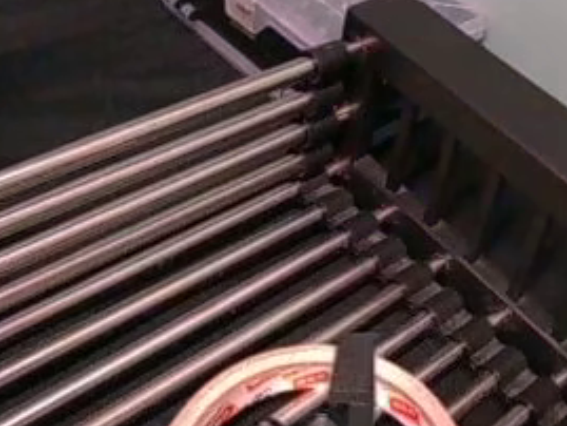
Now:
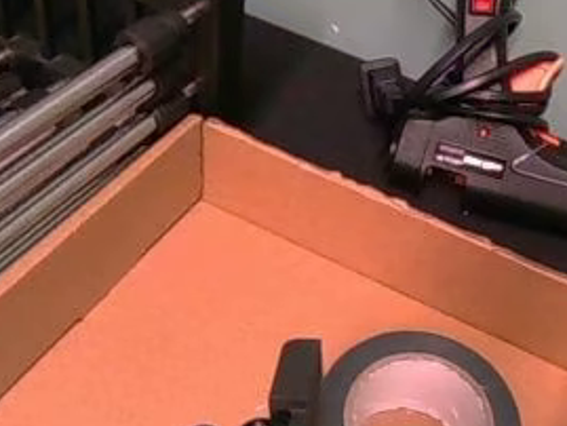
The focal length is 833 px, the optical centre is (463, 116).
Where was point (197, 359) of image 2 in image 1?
out of view
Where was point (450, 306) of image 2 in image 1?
out of view
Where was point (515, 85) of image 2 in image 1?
out of view
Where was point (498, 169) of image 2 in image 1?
out of view
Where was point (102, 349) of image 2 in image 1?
out of view
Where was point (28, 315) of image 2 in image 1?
out of view
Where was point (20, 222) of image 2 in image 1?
out of view
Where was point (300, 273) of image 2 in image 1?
out of view
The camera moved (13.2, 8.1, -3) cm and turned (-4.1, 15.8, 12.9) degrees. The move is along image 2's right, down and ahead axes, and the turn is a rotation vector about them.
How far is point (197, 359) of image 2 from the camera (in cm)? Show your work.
In image 1: out of view, so can't triangulate
Estimated depth ≈ 26.2 cm
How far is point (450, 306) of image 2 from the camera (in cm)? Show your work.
In image 1: out of view, so can't triangulate
Estimated depth ≈ 29.3 cm
